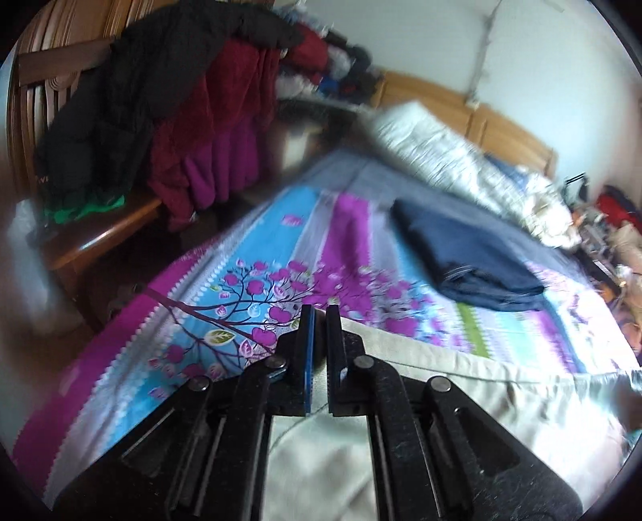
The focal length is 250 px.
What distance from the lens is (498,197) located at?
2.825 feet

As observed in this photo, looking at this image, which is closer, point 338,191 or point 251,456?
point 251,456

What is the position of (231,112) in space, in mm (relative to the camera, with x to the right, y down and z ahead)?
(-240, -395, 568)

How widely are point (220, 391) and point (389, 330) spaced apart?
0.213m

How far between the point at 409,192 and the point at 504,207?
21.20 inches

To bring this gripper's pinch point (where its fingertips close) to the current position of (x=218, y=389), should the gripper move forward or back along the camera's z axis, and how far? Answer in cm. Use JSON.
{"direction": "back", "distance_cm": 6.3}

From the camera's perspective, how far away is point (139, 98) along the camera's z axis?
32.6 centimetres

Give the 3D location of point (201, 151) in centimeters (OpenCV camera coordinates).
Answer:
(-28.6, -25.3, 51.4)

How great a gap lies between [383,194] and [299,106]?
0.621m

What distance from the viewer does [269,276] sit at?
29.1 centimetres

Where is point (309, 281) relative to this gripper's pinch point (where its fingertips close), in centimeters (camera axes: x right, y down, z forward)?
(-1.1, -0.4, 16.9)

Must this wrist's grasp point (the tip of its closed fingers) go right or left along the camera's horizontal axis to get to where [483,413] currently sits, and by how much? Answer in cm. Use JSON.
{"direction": "right", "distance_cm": 4.8}

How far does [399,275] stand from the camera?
32.3 centimetres

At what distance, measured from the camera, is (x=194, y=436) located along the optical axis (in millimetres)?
46

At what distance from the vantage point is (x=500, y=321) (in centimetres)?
30.9

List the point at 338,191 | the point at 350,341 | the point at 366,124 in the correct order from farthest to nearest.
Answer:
the point at 366,124 → the point at 338,191 → the point at 350,341

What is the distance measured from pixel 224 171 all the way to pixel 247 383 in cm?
71.1

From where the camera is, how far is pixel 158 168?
18.09 inches

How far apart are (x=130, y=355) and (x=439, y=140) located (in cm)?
122.4

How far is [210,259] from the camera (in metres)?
0.291

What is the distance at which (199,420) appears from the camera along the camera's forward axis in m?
0.051

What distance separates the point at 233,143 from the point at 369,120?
1.997 feet

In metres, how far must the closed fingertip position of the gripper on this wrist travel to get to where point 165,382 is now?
0.137

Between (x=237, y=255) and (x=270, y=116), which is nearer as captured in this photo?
(x=237, y=255)

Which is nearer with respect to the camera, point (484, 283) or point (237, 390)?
point (237, 390)

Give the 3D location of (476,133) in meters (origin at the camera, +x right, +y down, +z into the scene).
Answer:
(0.989, -0.766, 1.172)

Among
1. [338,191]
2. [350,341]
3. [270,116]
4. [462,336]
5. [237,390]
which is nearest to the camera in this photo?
[237,390]
